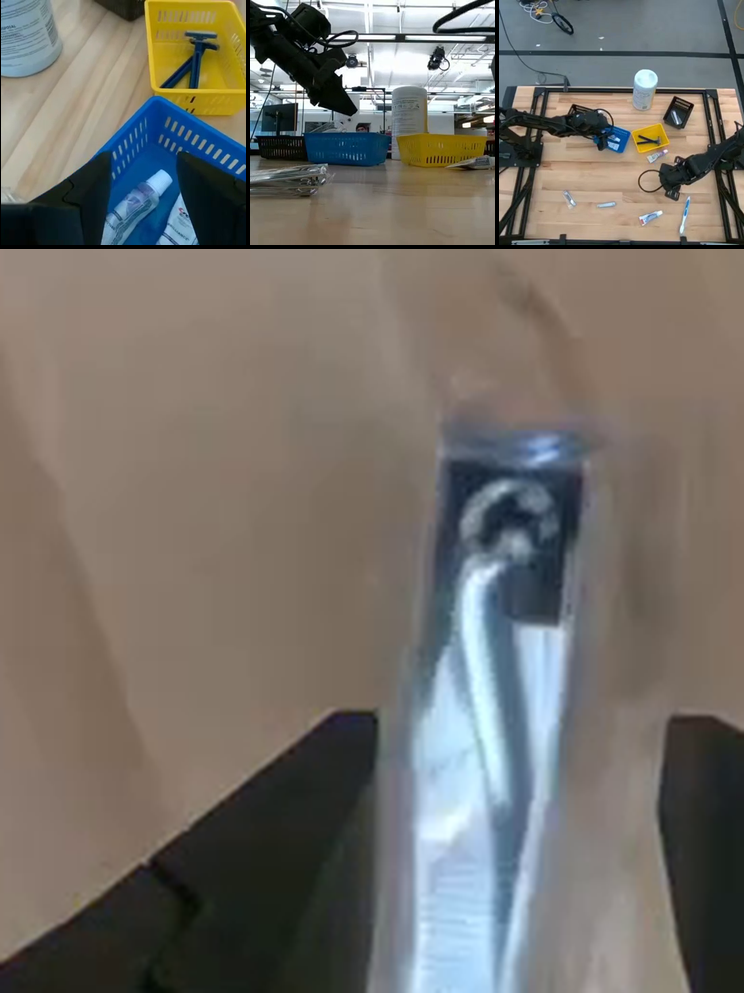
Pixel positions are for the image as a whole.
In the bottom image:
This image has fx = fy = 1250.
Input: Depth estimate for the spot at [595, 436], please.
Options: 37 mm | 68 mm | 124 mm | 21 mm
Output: 124 mm
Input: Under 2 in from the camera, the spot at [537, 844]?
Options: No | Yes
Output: No
